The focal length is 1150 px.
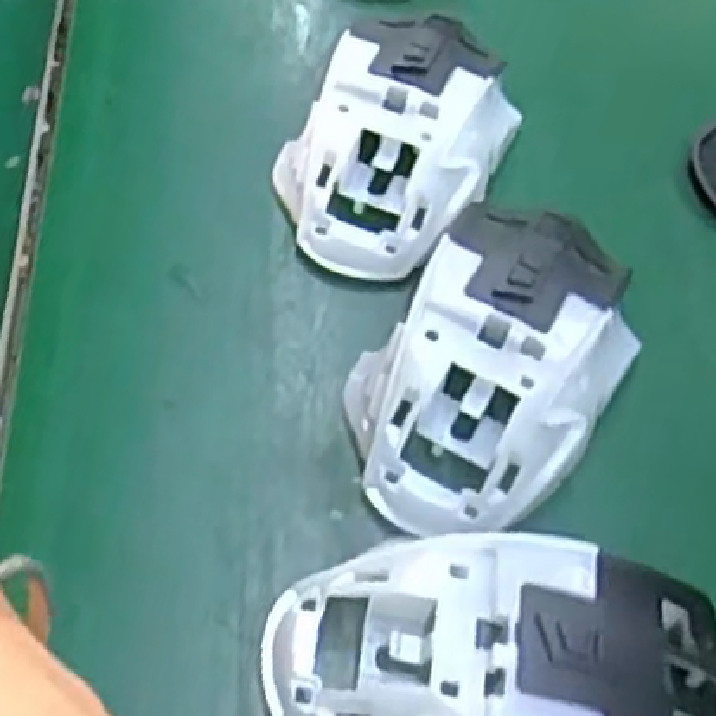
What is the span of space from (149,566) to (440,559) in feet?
0.272

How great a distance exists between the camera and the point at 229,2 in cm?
44.6

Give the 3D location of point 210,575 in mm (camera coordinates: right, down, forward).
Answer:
(-40, 59, 318)

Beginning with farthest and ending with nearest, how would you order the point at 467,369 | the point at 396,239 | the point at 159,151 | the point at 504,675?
the point at 159,151, the point at 396,239, the point at 467,369, the point at 504,675

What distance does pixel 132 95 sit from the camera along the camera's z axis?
429 mm

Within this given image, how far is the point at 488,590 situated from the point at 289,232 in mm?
144

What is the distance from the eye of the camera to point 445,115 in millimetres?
375

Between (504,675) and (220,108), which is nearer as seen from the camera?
(504,675)

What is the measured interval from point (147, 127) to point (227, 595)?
188 mm

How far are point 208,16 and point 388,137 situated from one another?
118mm

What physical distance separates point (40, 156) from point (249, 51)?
0.093m

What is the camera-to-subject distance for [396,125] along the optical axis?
0.372 metres

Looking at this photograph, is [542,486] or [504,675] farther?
[542,486]

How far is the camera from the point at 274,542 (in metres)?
0.325

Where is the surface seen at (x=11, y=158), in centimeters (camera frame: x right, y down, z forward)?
(-11.9, -6.8, 38.4)

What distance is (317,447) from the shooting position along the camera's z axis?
0.343 m

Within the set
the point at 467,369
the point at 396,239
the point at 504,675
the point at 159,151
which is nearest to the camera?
the point at 504,675

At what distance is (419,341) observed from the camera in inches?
13.04

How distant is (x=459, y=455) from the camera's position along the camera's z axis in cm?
33.4

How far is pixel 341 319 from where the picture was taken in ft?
1.196

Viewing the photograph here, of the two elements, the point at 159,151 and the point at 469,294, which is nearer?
the point at 469,294

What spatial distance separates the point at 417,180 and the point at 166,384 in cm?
10.3

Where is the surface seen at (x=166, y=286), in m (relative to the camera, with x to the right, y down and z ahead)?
(-0.062, -0.023, 0.371)
